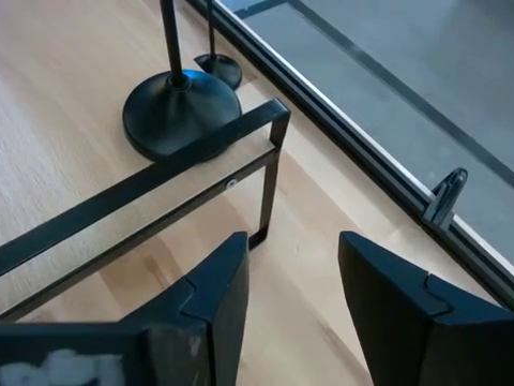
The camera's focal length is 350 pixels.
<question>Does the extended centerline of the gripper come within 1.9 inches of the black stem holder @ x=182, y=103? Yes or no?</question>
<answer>No.</answer>
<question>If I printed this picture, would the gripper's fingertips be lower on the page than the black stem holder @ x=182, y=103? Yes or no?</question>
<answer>Yes.</answer>
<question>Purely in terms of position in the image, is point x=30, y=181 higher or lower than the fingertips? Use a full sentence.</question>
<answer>Point x=30, y=181 is higher in the image.</answer>
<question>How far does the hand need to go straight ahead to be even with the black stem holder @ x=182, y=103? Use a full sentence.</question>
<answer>To be level with the black stem holder @ x=182, y=103, the gripper must still advance 3.9 inches.</answer>
